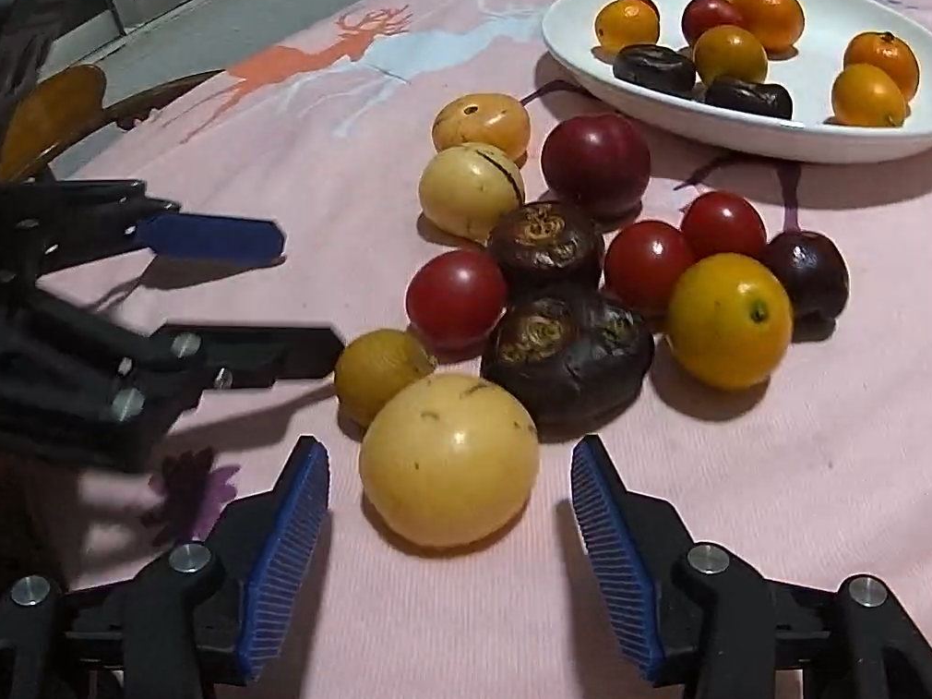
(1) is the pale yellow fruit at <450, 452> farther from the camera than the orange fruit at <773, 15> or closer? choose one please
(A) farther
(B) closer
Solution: B
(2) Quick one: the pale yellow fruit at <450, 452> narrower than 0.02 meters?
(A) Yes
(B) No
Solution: B
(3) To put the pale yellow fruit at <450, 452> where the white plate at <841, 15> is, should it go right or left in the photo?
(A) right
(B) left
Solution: A
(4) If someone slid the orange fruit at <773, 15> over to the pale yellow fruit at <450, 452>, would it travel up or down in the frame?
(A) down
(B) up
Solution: A
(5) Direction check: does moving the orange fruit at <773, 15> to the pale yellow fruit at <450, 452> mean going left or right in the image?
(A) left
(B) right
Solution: A
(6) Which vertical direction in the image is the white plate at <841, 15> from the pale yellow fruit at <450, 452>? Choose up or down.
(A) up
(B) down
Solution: A
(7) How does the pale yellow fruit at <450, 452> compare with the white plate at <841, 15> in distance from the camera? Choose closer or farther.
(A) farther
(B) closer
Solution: B
